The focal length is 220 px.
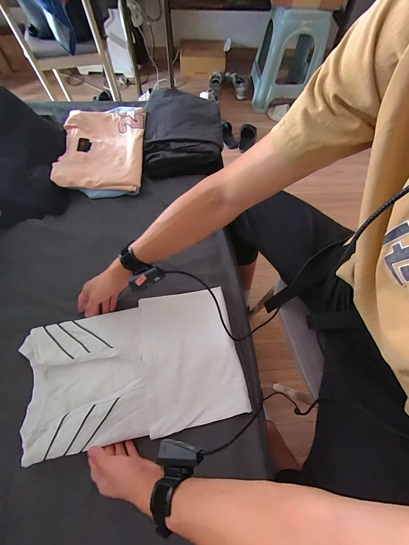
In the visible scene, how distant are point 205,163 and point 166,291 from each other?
0.435 meters

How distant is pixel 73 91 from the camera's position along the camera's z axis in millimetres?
1643

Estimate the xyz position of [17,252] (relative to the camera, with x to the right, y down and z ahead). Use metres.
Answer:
(-0.516, -0.055, 0.605)

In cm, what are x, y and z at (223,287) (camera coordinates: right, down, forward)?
(5.1, 4.1, 58.2)

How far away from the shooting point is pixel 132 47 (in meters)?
1.371

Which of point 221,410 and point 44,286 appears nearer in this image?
point 221,410

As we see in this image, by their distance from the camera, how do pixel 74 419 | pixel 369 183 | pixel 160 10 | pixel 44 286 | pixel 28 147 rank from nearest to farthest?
pixel 369 183 < pixel 74 419 < pixel 44 286 < pixel 28 147 < pixel 160 10

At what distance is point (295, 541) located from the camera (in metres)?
0.209

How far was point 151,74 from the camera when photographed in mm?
1668

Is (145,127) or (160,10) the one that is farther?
(160,10)

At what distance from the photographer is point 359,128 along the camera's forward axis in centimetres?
22.2

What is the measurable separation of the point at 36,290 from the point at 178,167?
54.0 centimetres

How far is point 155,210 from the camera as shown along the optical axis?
2.136ft

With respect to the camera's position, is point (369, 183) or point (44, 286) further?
point (44, 286)

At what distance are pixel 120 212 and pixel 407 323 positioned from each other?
647 millimetres

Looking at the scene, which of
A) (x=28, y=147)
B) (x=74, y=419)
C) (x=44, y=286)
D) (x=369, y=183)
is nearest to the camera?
(x=369, y=183)

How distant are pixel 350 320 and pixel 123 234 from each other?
565 mm

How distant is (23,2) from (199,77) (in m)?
1.062

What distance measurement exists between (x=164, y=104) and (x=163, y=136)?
0.517 feet

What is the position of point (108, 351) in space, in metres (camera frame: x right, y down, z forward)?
(-0.219, 0.180, 0.501)

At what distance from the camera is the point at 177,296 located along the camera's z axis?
57.2cm

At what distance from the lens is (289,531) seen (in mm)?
217

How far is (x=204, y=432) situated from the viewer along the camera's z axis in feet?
1.495
